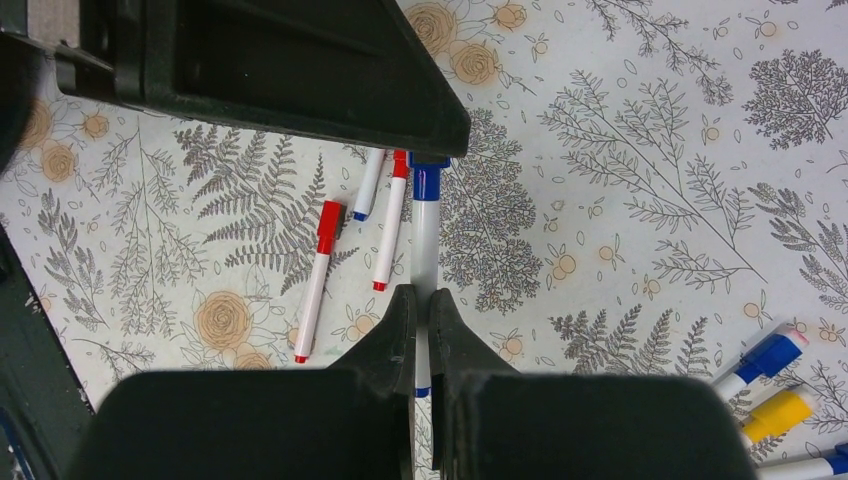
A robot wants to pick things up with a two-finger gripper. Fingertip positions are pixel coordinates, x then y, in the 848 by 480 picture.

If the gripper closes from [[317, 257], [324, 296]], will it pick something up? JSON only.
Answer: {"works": false, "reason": "too_narrow"}

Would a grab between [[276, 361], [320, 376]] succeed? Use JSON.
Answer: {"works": false, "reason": "slips"}

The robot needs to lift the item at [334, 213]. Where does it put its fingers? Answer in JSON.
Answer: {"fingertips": [[297, 274], [342, 286]]}

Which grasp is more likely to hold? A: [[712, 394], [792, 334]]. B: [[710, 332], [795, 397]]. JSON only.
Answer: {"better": "A", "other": "blocked"}

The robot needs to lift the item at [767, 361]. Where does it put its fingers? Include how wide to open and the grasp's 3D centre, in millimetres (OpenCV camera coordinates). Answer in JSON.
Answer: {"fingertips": [[701, 412], [806, 319]], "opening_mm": 80, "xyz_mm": [187, 70, 246]}

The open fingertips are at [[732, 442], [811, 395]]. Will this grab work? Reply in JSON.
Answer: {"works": true}

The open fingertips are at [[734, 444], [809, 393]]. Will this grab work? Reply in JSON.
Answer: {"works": true}

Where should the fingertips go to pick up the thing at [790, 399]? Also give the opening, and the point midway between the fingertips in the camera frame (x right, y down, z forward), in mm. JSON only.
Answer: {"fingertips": [[719, 449], [822, 385]], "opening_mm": 67, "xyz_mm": [194, 98, 243]}

